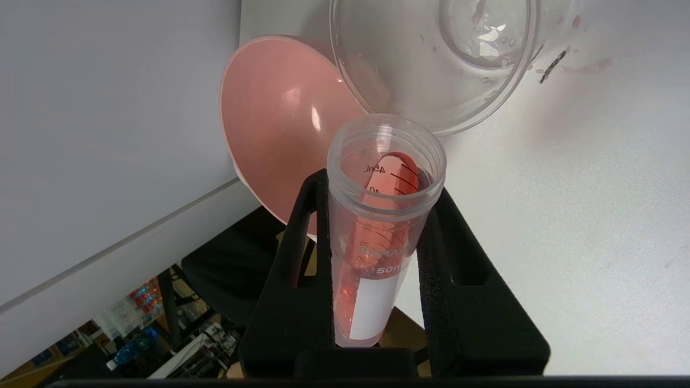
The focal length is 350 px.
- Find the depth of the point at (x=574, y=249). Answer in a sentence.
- The distance between the lens and the point at (x=574, y=249) is 24 centimeters.
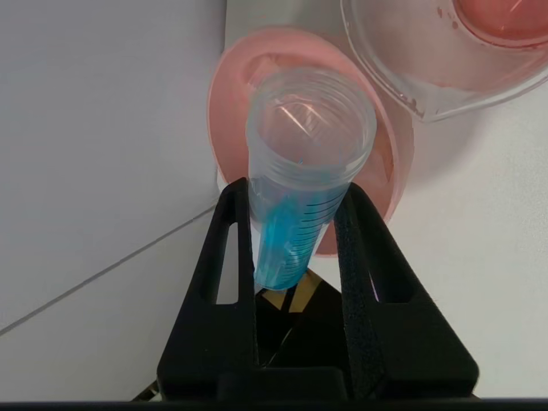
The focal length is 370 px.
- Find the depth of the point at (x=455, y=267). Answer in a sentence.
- The distance between the lens and the point at (x=455, y=267) is 28 centimeters.
